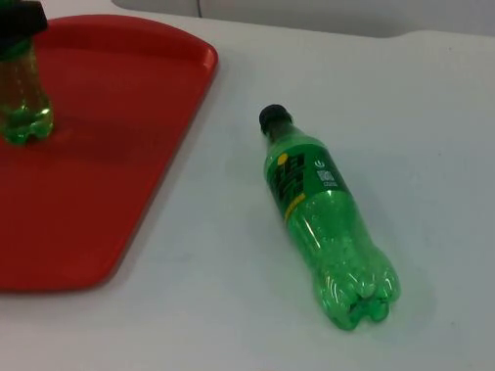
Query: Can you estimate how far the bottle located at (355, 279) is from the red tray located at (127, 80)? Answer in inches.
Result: They're about 15.3 inches apart.
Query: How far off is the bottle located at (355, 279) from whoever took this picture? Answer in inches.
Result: 17.2 inches, roughly.
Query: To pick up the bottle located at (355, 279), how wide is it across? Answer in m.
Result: Around 0.058 metres, I'd say.
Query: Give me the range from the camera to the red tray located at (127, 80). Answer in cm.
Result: 66.4 centimetres.
